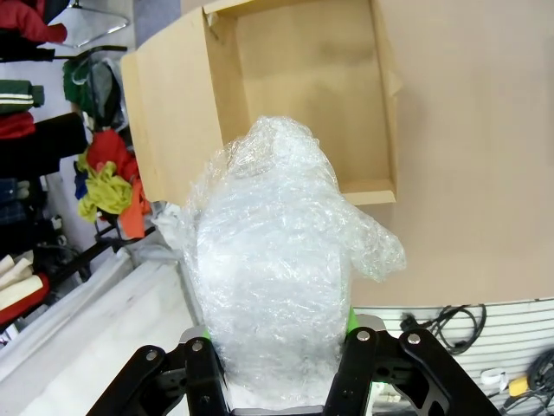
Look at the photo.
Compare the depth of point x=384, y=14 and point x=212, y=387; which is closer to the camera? Point x=212, y=387
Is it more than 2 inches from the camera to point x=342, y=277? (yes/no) Yes
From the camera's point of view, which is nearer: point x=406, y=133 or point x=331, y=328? Point x=331, y=328
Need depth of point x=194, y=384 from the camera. 3.2 inches
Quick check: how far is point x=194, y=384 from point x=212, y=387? 0.2 inches
